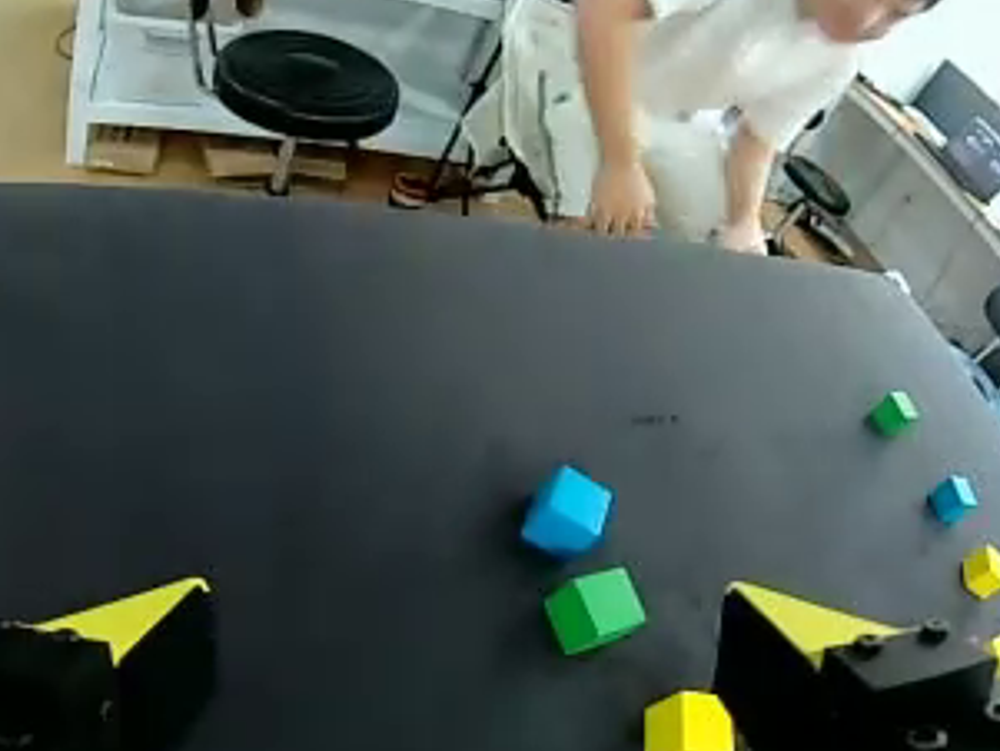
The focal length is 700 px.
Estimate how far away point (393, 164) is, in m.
1.865
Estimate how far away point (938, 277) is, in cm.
262.7
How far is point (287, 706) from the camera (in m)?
0.239
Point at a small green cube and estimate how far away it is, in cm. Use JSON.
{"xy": [892, 413], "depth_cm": 54.8}
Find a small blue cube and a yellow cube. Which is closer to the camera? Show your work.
Small blue cube: at (569, 520), depth ≈ 32.2 cm
Yellow cube: at (686, 729), depth ≈ 26.3 cm
Depths: 26.3 < 32.2
Closer: yellow cube
